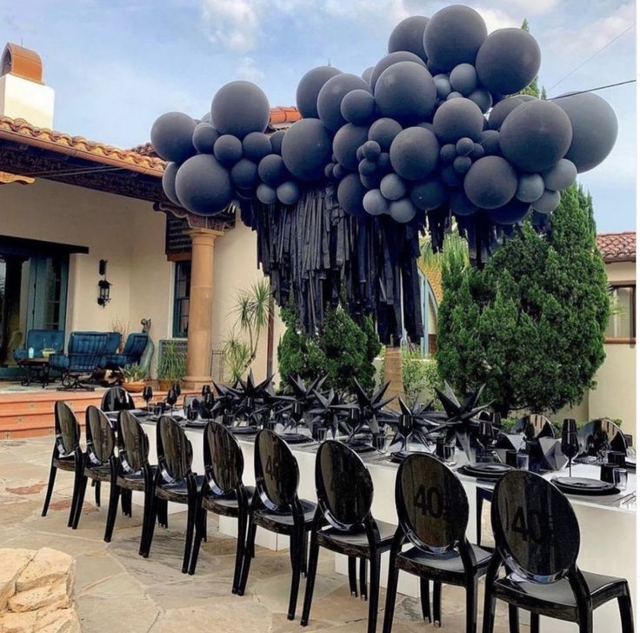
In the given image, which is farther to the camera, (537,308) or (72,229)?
(72,229)

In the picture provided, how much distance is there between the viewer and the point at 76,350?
29.9 ft

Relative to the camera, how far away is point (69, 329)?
10.4 m

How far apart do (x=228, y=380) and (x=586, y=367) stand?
5.28 meters

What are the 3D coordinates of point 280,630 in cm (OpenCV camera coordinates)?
(-16, 129, 252)

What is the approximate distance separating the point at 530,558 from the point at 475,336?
444cm

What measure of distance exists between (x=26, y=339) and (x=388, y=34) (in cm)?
876

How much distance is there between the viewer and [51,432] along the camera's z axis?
24.3 ft

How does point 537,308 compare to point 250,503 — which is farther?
point 537,308

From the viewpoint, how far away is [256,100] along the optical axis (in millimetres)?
3312

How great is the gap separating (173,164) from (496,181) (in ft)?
6.41

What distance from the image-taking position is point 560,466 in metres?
2.76

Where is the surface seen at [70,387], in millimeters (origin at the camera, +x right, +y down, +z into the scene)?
(-3592, 1018, 8797)

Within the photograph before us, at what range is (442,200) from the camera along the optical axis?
2.83 m

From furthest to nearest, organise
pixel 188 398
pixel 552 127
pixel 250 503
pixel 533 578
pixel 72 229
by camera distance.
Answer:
pixel 72 229 → pixel 188 398 → pixel 250 503 → pixel 552 127 → pixel 533 578

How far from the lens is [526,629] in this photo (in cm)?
257

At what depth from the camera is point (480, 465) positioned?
268 cm

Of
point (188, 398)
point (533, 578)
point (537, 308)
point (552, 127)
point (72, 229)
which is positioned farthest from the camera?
point (72, 229)

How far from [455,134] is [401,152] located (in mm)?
247

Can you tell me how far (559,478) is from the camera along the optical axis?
97.7 inches

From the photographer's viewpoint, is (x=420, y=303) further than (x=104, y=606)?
Yes

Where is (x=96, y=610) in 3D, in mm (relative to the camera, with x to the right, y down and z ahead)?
(-974, 1281, 2664)

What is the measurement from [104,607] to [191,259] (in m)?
7.49
